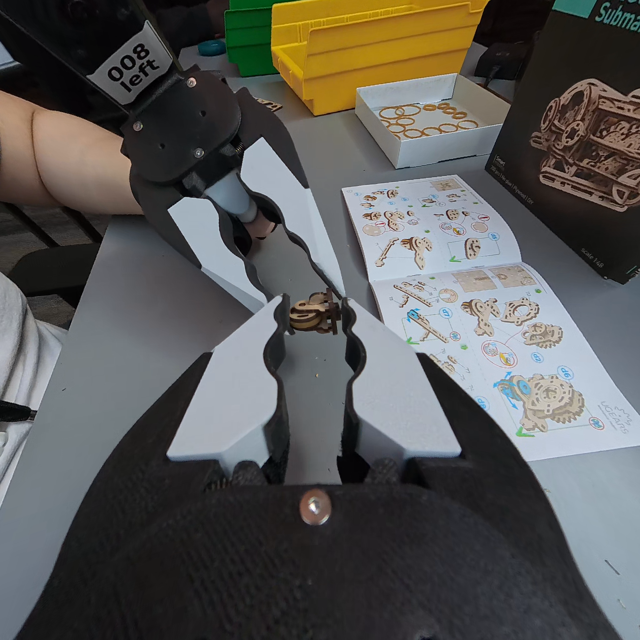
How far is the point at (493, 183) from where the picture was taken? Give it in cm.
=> 31.7 centimeters
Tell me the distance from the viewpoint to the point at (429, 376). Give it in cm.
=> 8.4 centimeters
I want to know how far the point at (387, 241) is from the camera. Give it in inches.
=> 10.0 inches
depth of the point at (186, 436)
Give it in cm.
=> 6.7 centimeters
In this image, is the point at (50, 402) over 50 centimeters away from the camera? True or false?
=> False
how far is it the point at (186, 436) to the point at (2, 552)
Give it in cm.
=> 19.4 centimeters
